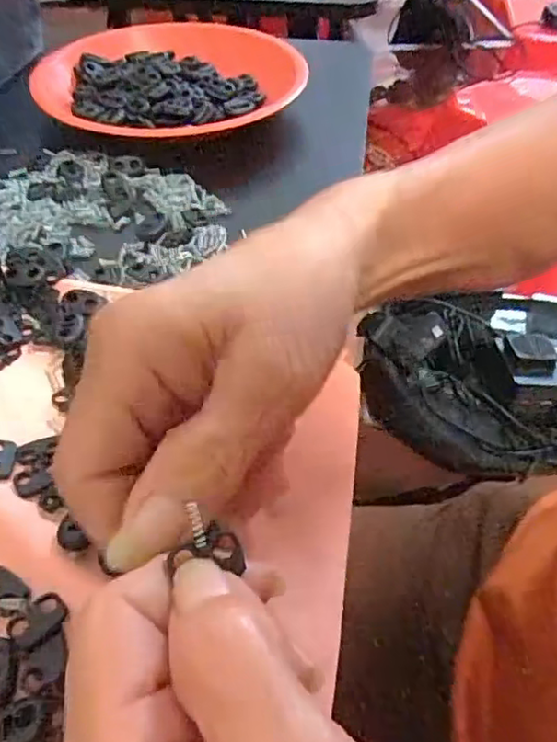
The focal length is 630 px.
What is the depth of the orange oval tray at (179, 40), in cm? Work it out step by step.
Edges: (27, 81), (308, 81)
True size ~ 20.9 cm
Apparent size = 308 - 27 = 281 px
Depth = focal length * true size / apparent size = 630 * 20.9 / 281 = 46.9 cm
